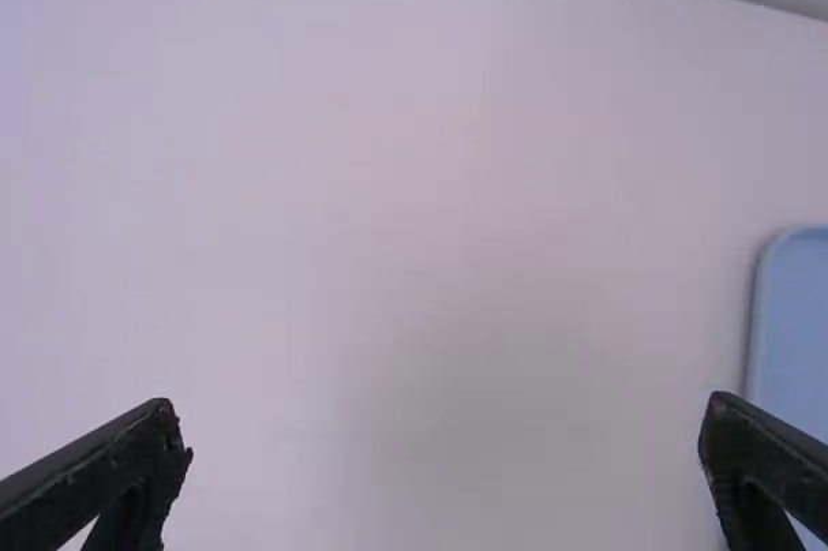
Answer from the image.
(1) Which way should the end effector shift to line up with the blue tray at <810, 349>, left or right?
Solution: Right.
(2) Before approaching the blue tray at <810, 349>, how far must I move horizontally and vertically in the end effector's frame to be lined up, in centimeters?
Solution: Right by 18.8 centimeters and down by 9.9 centimeters.
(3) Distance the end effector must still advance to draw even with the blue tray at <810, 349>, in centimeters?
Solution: 14.6 centimeters.
